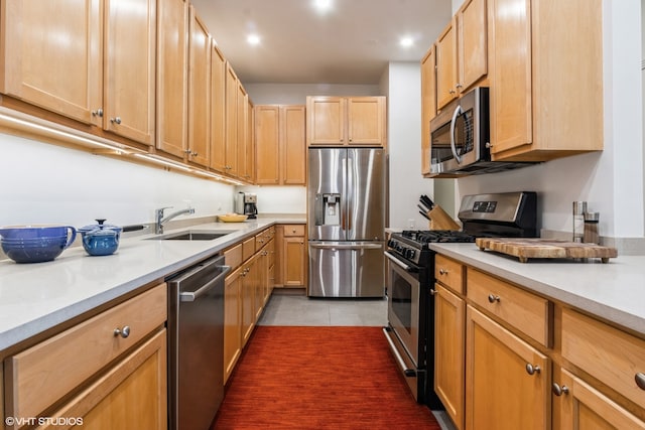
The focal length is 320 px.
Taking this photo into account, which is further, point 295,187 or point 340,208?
point 295,187

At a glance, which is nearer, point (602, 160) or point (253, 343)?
point (602, 160)

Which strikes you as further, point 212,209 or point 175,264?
point 212,209

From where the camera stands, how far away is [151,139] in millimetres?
1673

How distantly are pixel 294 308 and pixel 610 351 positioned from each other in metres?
3.15

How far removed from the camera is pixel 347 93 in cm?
487

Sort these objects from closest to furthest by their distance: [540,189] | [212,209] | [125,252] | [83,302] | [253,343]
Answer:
[83,302], [125,252], [540,189], [253,343], [212,209]

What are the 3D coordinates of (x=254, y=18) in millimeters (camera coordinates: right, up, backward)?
(-662, 1913, -3160)

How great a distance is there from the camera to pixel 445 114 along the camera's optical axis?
214cm

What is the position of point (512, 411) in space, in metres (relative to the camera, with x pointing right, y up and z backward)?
(0.61, -0.63, -1.04)

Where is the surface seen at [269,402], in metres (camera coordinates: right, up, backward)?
(-0.30, -1.06, -1.84)

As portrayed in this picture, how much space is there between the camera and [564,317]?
818 mm

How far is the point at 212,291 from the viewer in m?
1.50

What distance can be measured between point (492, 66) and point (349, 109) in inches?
100

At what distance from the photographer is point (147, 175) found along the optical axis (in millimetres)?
2232

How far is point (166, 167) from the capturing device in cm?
243

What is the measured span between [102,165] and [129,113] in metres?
0.45

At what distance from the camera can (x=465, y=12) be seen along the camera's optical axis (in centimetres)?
199

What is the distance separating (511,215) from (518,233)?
3.9 inches

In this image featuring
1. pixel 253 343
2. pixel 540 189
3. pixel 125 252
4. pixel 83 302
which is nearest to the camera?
pixel 83 302

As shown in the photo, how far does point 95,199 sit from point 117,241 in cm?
51

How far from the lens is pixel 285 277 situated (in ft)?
13.4

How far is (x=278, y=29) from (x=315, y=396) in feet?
11.0
